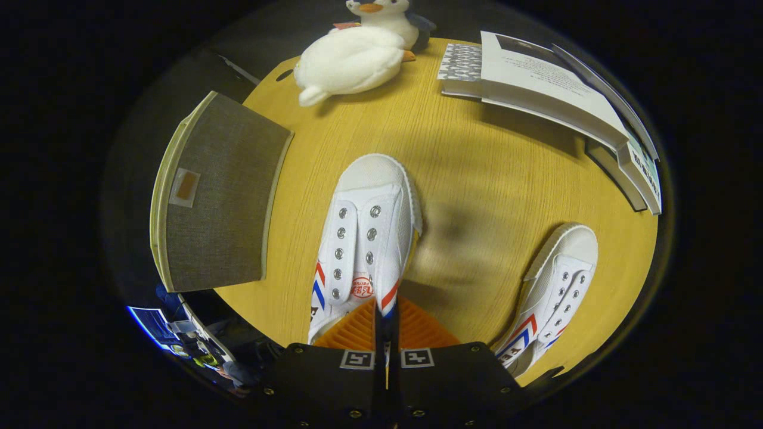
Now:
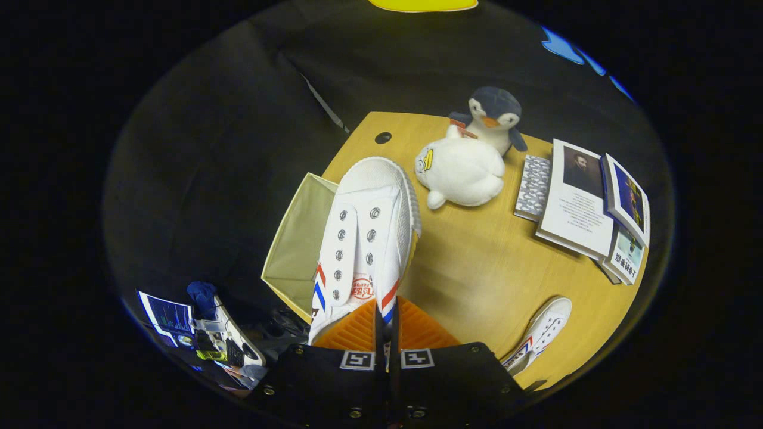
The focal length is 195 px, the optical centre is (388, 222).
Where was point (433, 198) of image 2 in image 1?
[306, 94]
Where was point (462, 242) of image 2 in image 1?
[363, 143]
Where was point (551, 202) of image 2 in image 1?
[489, 60]
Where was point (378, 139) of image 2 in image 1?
[279, 77]
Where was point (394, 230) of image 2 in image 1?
moved
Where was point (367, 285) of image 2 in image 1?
moved
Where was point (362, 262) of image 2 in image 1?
moved
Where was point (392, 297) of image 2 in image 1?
on the gripper
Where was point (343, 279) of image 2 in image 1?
moved
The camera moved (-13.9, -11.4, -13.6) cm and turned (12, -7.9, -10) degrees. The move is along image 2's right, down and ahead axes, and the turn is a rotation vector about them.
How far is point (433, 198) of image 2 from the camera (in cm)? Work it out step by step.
In image 1: (306, 94)
Lens distortion: too large to triangulate
Estimated depth ≈ 38.5 cm
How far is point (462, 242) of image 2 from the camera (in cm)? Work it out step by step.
In image 1: (363, 143)
Lens distortion: too large to triangulate
Estimated depth ≈ 38.8 cm
